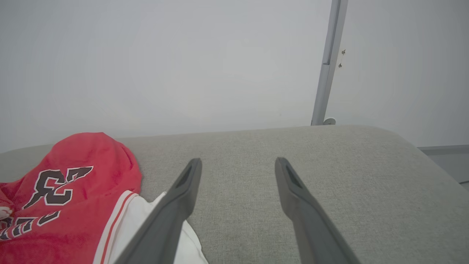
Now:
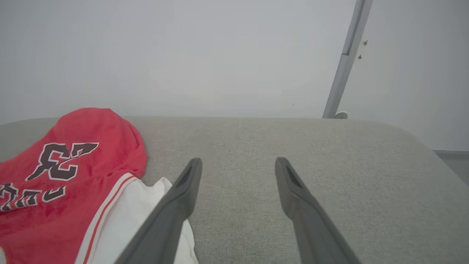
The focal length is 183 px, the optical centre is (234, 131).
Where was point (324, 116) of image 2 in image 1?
[313, 124]
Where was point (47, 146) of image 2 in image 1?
[42, 173]
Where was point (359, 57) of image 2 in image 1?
[340, 65]
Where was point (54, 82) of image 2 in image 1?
[48, 110]
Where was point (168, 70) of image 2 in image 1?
[159, 91]
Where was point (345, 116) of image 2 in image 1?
[333, 122]
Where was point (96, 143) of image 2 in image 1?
[91, 167]
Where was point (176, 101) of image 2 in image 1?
[168, 120]
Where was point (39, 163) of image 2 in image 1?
[35, 191]
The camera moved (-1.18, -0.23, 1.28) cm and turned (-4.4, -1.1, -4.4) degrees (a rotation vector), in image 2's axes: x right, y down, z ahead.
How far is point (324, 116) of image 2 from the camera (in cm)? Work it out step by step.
Match in image 1: (313, 124)
Lens distortion: small
Corrected for the turn = (313, 124) rotated by (4.4, 1.1, 4.4) degrees = (318, 116)
Disparity in x = 318 - 324 = -6 px, too small to triangulate
Depth by eye ≈ 64.6 cm
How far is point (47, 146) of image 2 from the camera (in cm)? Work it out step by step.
Match in image 1: (42, 173)
Lens distortion: too large to triangulate
Depth by eye ≈ 29.9 cm
